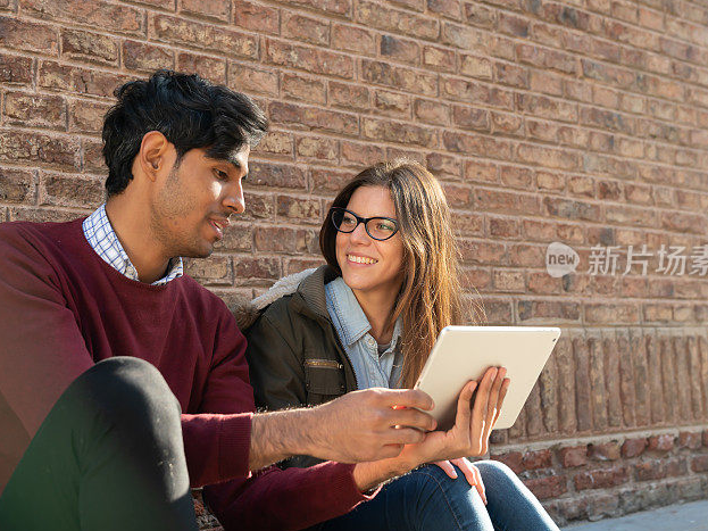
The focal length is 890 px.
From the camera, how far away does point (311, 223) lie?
310 cm

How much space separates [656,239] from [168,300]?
9.38 feet

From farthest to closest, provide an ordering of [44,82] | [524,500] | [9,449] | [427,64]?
1. [427,64]
2. [44,82]
3. [524,500]
4. [9,449]

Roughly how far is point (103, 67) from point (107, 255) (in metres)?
0.87

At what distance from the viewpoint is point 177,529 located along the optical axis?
1.41 m

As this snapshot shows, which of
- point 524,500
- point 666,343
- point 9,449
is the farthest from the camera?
point 666,343

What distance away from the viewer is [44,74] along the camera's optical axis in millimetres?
2540

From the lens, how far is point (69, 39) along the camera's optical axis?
8.51 feet

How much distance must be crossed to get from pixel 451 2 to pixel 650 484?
2.31 metres

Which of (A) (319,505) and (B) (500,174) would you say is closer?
(A) (319,505)

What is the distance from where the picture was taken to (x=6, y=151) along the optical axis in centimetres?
246

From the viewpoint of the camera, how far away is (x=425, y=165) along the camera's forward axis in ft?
11.4

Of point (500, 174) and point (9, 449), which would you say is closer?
point (9, 449)

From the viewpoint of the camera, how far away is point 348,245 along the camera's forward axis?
2707 mm

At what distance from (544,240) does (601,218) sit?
395 millimetres

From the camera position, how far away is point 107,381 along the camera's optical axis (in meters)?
1.43

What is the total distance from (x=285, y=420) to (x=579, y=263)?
8.31 ft

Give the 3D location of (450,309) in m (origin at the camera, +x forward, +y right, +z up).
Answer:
(2.75, 0.30, -0.14)

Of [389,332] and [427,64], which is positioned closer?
[389,332]

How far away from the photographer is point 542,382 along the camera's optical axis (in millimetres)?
3681

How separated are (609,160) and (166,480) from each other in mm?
3191

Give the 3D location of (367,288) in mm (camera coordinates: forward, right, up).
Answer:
(2689, 41, -69)

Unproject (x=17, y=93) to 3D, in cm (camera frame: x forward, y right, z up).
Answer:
(249, -95, 48)
